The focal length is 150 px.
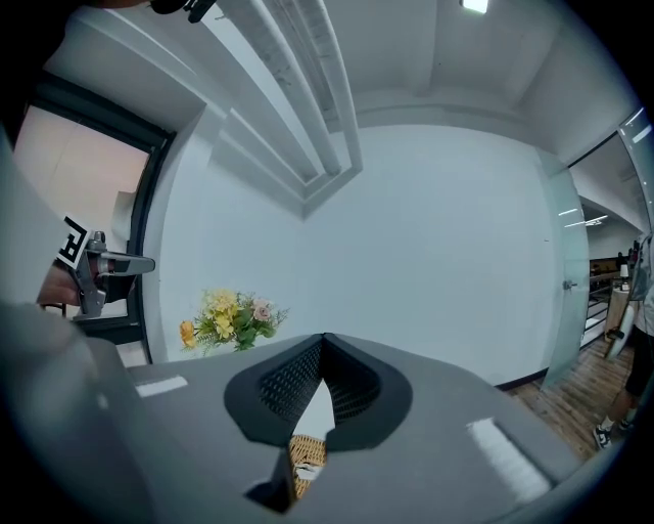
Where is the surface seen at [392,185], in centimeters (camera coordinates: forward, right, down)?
(109.7, 52.2, -59.3)

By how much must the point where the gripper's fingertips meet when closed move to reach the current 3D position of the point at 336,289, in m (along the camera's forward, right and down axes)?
(1.053, 0.083, 0.161)

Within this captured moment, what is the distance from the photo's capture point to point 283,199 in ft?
3.385

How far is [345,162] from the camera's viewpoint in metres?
1.241

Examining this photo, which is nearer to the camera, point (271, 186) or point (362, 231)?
point (271, 186)

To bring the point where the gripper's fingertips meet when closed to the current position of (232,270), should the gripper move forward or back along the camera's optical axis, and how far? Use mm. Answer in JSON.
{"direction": "forward", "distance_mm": 523}

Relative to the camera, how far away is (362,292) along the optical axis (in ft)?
3.608

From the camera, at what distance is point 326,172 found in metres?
1.262

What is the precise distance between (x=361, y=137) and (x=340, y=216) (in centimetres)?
83.7

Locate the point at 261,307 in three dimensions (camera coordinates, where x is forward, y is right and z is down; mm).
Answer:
(363, -165, 117)

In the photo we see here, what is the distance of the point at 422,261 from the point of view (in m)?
0.989

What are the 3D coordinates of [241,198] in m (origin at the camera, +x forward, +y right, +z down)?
(0.674, -0.417, -0.308)

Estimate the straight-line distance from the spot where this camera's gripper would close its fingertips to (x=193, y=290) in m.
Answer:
0.548

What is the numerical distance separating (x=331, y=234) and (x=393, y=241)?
1.566 feet

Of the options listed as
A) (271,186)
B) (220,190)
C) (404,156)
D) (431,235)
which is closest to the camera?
(220,190)

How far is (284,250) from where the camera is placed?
105.3 cm

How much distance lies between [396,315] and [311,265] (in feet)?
2.470

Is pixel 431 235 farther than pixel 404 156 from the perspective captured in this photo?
No

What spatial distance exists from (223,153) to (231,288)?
61.1cm

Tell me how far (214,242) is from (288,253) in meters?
0.596

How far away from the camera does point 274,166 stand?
90.8cm

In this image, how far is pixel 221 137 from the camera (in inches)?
19.76

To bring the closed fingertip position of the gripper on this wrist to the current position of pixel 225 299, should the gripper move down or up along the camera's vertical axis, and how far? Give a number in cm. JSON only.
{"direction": "down", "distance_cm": 3.6}

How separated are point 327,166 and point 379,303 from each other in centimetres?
115.5

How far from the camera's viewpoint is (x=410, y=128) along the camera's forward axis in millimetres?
1078

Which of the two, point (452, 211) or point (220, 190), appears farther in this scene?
point (452, 211)

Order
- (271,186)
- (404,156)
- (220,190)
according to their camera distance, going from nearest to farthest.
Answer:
(220,190), (271,186), (404,156)
